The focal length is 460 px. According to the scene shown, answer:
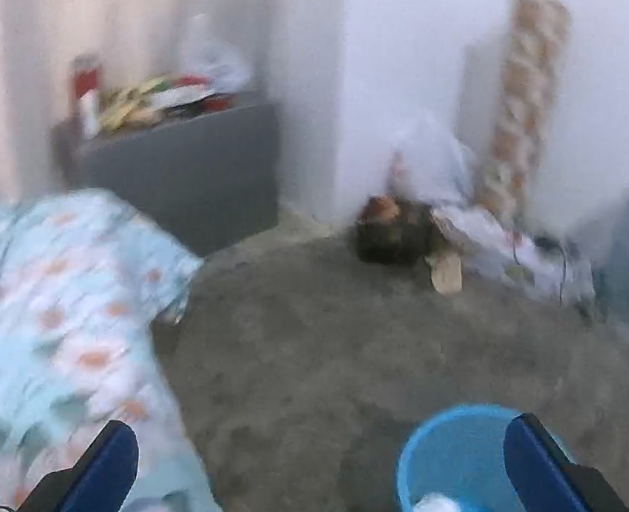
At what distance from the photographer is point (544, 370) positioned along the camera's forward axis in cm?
95.0

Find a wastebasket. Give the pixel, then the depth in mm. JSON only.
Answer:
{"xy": [460, 494], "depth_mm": 657}

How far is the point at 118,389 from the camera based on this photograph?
0.870 feet

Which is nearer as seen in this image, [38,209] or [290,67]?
[38,209]

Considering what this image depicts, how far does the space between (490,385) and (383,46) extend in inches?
37.31

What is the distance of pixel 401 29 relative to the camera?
121.9 centimetres

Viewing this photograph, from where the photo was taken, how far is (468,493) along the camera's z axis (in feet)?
2.139

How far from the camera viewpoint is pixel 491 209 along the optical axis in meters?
1.362

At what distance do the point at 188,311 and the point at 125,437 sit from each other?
1020mm

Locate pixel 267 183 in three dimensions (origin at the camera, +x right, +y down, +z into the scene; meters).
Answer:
(-0.136, -0.214, 1.326)

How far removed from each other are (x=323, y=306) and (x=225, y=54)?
0.814 metres

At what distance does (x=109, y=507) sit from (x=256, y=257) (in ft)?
3.951

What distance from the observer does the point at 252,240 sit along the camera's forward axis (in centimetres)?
135.7

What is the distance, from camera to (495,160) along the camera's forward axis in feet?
4.272

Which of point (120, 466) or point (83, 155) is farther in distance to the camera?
point (83, 155)

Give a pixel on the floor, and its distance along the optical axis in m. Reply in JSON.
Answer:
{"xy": [323, 342], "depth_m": 1.009}

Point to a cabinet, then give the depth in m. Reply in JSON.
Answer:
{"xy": [182, 172], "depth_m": 1.097}

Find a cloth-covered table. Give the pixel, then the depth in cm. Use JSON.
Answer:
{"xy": [42, 328], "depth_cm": 30.6}

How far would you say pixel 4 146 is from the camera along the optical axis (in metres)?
0.983

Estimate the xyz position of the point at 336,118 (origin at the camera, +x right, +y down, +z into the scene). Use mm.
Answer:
(61, -386, 1246)

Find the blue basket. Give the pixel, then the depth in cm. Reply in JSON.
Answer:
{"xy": [426, 453], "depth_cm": 58.0}

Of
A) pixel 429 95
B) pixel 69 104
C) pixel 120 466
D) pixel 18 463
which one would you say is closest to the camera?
pixel 120 466
